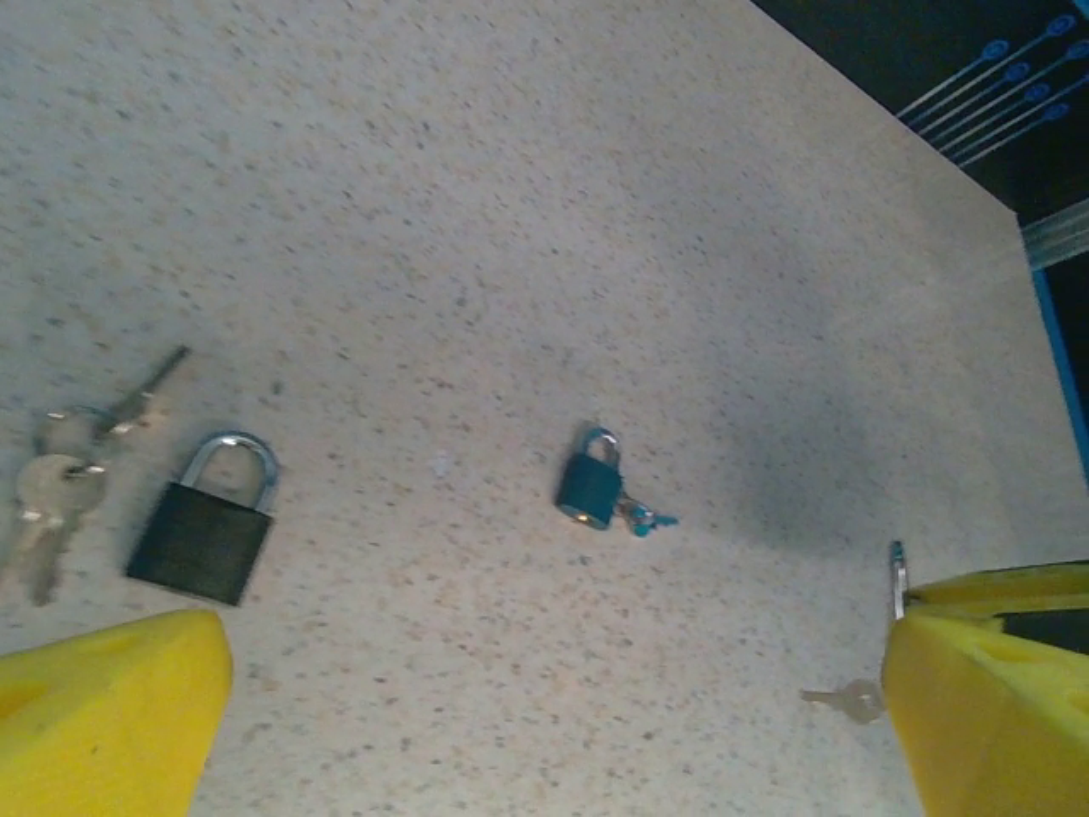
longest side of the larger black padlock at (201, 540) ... 5.0 cm
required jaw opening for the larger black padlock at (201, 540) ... 3.0 cm
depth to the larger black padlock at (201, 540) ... 18.8 cm
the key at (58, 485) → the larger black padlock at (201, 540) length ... 4.0 cm
